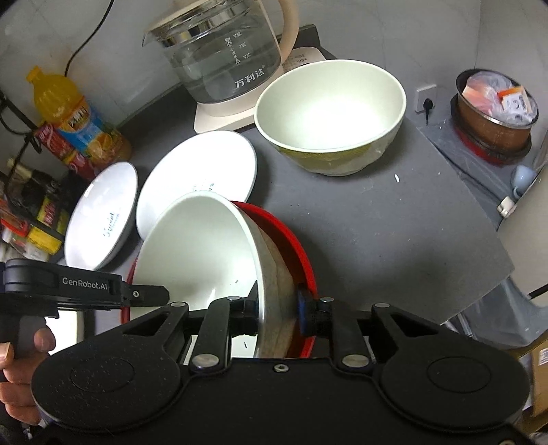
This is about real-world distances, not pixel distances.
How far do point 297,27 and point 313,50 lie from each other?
0.061m

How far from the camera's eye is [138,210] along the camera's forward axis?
295 millimetres

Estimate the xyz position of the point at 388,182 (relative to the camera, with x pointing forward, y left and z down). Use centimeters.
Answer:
(24.7, -11.1, -4.5)

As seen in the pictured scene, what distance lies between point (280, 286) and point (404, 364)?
7.2 centimetres

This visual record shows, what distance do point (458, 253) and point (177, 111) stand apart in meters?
0.511

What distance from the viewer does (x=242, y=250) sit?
0.186 metres

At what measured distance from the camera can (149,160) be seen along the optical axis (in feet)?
1.297

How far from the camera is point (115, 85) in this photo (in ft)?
1.164

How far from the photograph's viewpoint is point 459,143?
493 millimetres

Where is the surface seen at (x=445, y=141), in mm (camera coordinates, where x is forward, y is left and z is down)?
(508, -401, -207)

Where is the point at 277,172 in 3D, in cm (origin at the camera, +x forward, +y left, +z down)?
(29.4, 0.5, -6.3)

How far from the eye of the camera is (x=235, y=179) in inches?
11.46

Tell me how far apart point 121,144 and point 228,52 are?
0.968 feet

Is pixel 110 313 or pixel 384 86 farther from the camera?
pixel 110 313

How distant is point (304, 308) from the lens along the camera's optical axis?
3.91 inches

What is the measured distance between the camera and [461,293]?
179mm

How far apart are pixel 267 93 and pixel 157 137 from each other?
275mm

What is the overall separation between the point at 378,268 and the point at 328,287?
0.049 meters

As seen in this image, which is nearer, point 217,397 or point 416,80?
point 217,397

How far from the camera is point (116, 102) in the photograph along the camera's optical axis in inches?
15.17

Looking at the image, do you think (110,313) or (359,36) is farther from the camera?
(359,36)

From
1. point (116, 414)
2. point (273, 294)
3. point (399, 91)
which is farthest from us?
point (399, 91)

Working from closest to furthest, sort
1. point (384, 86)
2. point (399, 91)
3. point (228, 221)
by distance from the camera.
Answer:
point (228, 221)
point (399, 91)
point (384, 86)
